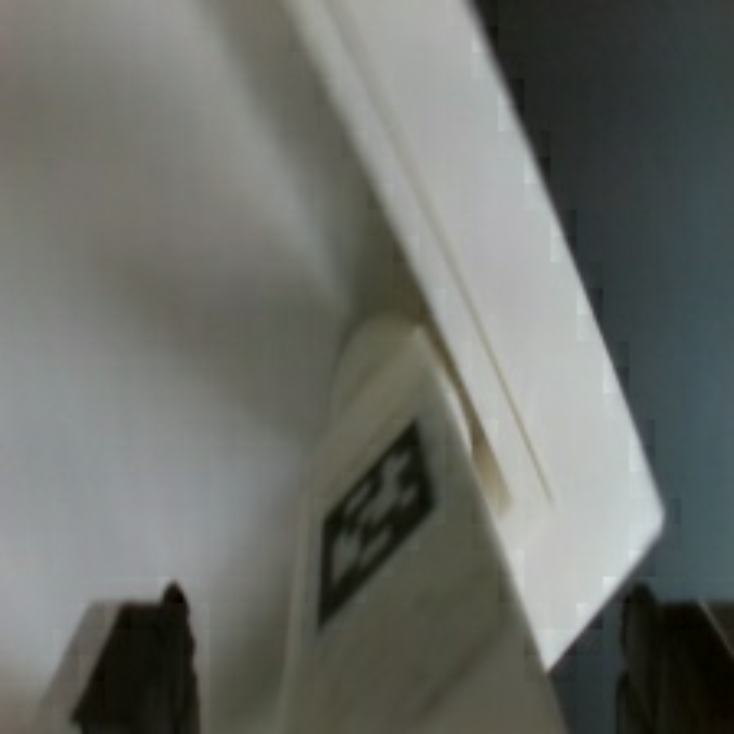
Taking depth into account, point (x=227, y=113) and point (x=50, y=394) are 6.5 centimeters apart.
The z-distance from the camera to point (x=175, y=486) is 14.7 centimeters.
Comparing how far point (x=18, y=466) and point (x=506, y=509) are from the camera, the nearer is point (x=506, y=509).
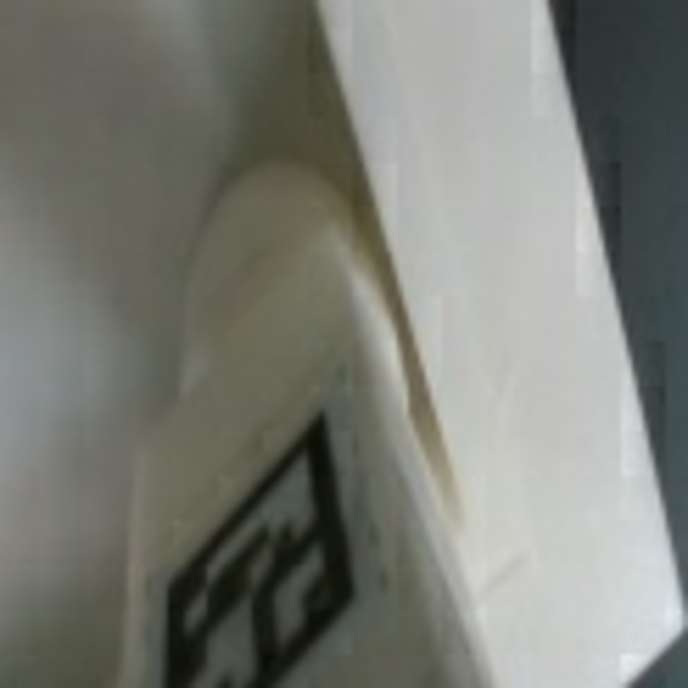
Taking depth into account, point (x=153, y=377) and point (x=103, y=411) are 0.9 centimeters apart.
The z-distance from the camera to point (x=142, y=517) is 10.3 centimeters.
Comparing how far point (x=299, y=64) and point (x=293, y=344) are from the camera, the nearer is point (x=293, y=344).
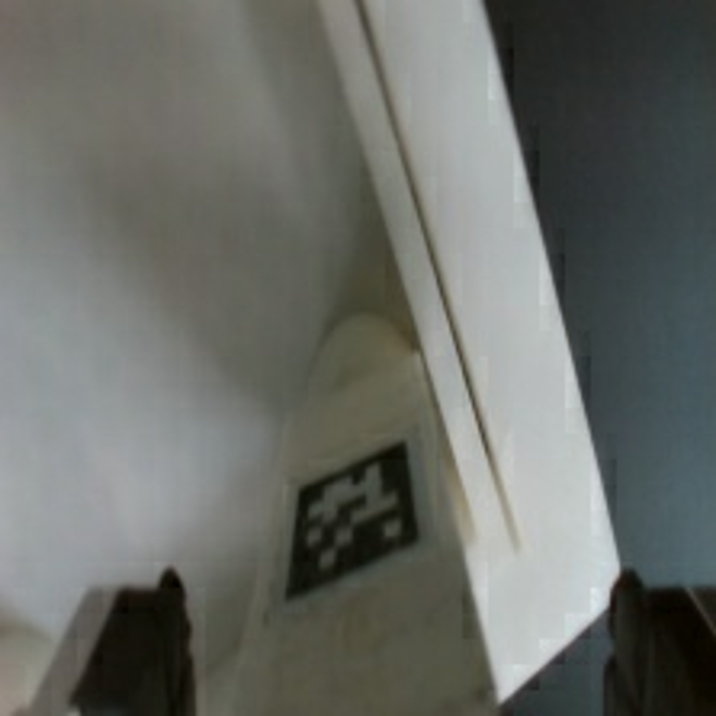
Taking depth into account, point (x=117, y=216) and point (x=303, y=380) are 5.4 centimeters apart.
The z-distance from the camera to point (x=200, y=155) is 13.2 centimeters.
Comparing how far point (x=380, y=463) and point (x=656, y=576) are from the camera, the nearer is point (x=380, y=463).
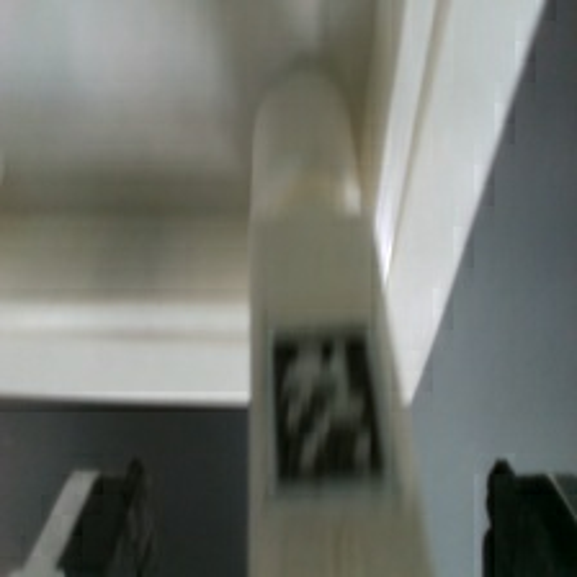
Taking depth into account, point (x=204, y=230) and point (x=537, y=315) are 15.0 centimeters apart.
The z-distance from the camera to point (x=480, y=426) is 22.1 centimeters.
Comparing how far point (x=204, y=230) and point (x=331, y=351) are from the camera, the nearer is point (x=331, y=351).
